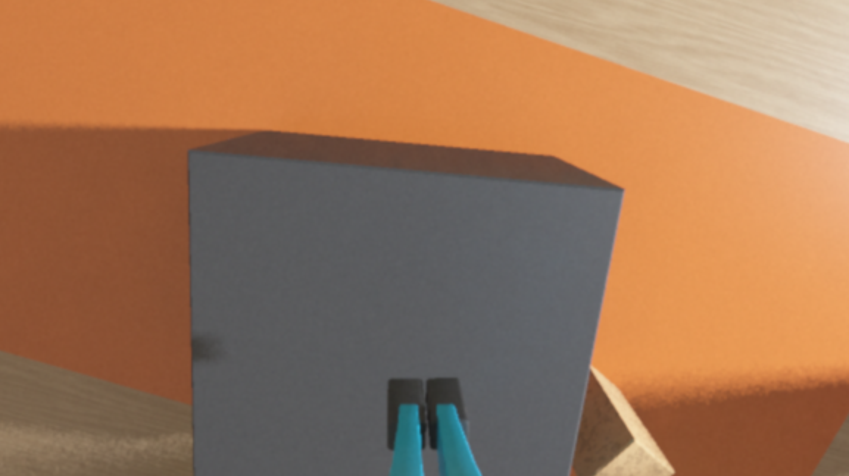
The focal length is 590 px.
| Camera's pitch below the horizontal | 76° |
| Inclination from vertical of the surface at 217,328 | 90° |
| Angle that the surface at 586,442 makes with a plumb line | 0° |
